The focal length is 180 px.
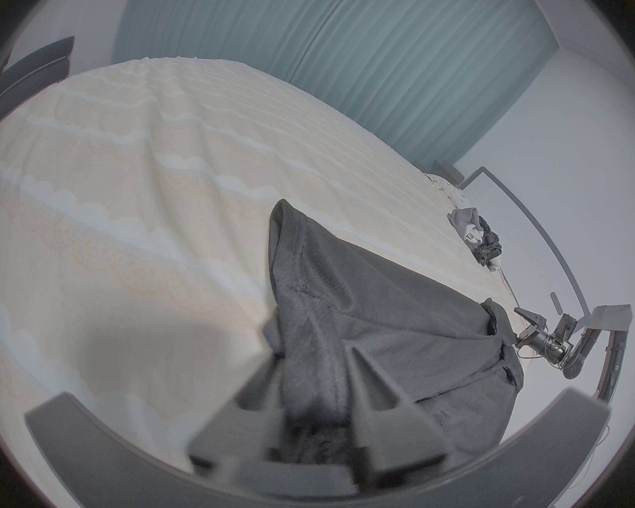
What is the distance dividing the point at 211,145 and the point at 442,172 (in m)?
2.090

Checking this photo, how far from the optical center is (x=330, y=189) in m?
0.202

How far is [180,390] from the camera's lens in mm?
47

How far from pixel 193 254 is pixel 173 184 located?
53mm

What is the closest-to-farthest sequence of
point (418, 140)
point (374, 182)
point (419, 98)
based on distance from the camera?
1. point (374, 182)
2. point (419, 98)
3. point (418, 140)

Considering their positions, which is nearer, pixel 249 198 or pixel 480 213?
pixel 249 198

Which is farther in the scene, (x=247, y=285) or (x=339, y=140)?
(x=339, y=140)

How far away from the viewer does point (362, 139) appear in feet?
1.983

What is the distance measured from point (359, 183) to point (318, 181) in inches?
3.92

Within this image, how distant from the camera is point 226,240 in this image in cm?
9.4

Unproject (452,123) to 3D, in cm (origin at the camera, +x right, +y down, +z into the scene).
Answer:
(121.8, -116.3, 117.0)

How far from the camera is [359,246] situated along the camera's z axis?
0.162 m

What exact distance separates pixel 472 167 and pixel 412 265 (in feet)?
6.347

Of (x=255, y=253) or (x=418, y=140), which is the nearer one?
(x=255, y=253)

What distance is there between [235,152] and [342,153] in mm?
246

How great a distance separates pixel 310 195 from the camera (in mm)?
172

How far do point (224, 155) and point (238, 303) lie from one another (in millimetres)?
128

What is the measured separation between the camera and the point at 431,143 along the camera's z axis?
53.32 inches

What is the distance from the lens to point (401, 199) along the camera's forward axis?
356mm

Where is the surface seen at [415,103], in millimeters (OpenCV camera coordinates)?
(790, -1205, 1075)

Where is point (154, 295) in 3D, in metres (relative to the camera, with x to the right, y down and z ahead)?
(-0.068, 0.018, 0.060)

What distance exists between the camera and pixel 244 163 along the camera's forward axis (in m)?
0.143

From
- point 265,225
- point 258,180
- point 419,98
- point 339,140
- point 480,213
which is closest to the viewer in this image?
point 265,225
